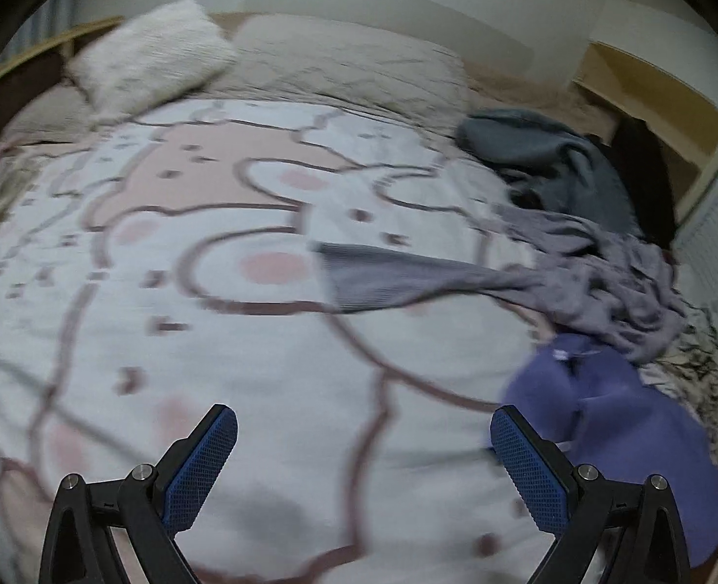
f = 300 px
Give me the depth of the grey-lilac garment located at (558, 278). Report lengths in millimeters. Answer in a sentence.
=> In this image, the depth of the grey-lilac garment located at (558, 278) is roughly 295 millimeters.
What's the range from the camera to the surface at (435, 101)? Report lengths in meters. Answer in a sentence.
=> The estimated depth of the surface at (435, 101) from the camera is 0.608 meters.
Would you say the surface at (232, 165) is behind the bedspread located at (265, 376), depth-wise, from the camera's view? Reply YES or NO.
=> YES
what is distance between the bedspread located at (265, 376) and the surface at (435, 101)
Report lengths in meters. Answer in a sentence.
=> The bedspread located at (265, 376) and the surface at (435, 101) sit about 0.710 meters from each other.
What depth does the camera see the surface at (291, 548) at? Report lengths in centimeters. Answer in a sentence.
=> Along the camera's viewing axis, the surface at (291, 548) is 12.1 centimeters out.
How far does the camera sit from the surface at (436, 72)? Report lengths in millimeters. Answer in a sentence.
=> The estimated depth of the surface at (436, 72) from the camera is 611 millimeters.
